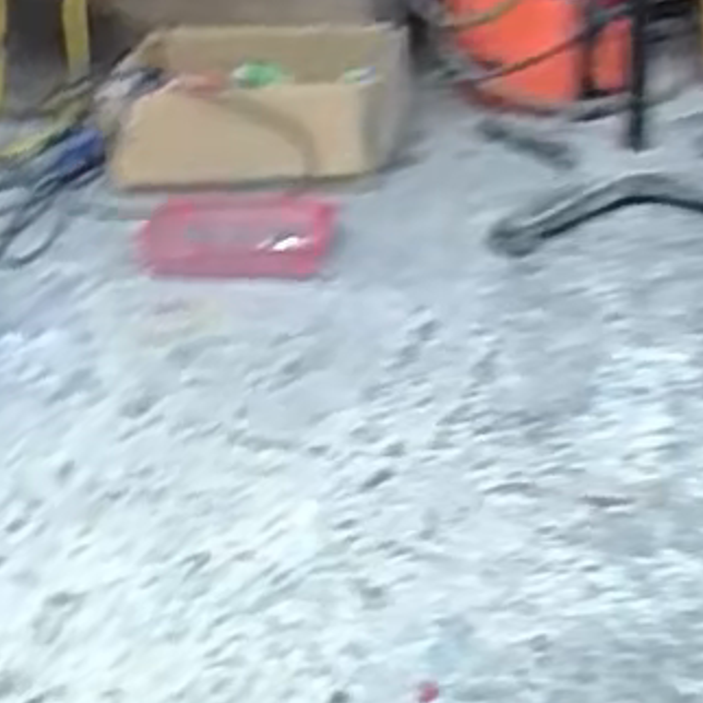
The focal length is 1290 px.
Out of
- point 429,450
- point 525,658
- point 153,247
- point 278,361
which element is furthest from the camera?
point 153,247

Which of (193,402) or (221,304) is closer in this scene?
(193,402)

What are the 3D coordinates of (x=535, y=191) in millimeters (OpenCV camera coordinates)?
(230, -200, 1591)

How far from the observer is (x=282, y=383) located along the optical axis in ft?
4.439

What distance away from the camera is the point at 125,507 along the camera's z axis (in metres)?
1.194

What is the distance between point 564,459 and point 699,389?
0.171m

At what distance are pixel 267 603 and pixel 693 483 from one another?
0.391 meters

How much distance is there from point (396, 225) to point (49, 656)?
2.429 ft

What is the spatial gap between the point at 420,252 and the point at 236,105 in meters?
0.333

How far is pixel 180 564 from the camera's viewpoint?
44.69 inches

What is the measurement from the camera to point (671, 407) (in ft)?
4.132

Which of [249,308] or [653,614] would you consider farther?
[249,308]

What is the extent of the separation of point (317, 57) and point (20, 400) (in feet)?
2.297

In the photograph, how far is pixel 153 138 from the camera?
1.677 meters

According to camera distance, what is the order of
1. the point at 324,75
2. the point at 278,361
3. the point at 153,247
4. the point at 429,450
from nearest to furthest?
1. the point at 429,450
2. the point at 278,361
3. the point at 153,247
4. the point at 324,75

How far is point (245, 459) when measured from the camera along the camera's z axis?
1.255 meters

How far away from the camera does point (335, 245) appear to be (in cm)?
156.4

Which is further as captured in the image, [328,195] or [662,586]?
[328,195]

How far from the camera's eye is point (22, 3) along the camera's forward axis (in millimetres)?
1912

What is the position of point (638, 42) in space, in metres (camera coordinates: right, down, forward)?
(0.422, -0.453, 1.846)

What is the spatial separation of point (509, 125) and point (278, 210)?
399 mm

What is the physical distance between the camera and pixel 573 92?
1.885 metres

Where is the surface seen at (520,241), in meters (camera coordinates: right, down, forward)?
(0.199, -0.131, 1.510)
